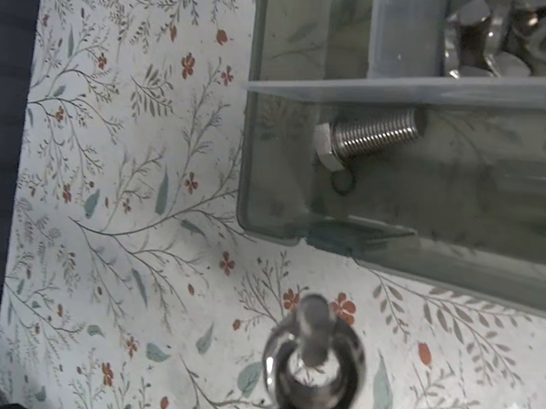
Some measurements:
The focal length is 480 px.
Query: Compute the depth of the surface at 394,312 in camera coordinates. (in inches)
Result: Around 9.2 inches.
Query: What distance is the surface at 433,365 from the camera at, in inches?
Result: Around 8.7 inches.
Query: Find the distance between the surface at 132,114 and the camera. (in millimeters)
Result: Around 399 millimeters.
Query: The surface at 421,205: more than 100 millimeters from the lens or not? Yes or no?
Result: Yes.
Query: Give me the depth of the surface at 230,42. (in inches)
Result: Around 12.4 inches.
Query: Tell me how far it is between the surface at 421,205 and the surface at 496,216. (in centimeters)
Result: Around 3.5 centimeters.
